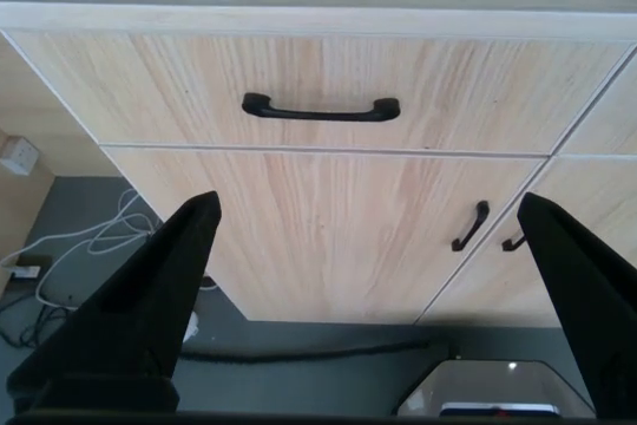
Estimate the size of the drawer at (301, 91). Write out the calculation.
Real span ≈ 43.0 cm
Endpoints: (55, 87), (590, 97)
Span in the image = sqrt((590 - 55)^2 + (97 - 87)^2) = 535 px
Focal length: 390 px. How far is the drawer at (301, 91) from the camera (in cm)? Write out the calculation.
Distance = focal length * real span / span in the image = 390 * 43.0 / 535 = 31.3 cm
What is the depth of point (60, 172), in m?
1.182
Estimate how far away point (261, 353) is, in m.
0.992
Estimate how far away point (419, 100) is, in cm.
32.4
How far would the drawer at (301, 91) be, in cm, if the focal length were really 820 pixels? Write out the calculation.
Distance = focal length * real span / span in the image = 820 * 43.0 / 535 = 65.9 cm
